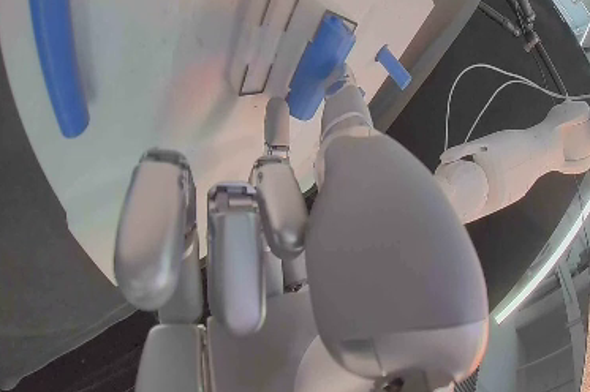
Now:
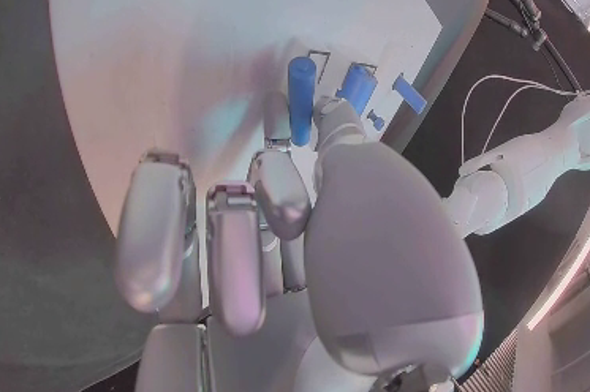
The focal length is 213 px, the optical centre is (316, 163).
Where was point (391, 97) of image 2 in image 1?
[374, 67]
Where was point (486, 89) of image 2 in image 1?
[474, 77]
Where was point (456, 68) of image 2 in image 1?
[445, 54]
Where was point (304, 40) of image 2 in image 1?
out of view
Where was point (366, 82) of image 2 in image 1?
[343, 38]
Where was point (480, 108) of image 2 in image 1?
[466, 97]
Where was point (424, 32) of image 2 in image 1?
[416, 7]
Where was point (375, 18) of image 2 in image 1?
out of view
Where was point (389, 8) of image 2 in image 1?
out of view
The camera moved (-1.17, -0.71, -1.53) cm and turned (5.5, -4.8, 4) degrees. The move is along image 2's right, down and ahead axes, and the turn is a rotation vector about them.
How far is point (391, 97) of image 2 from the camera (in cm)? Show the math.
In image 1: (374, 67)
Lens distortion: too large to triangulate
Depth ~ 27.9 cm
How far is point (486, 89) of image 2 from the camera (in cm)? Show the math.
In image 1: (474, 77)
Lens distortion: too large to triangulate
Depth ~ 55.1 cm
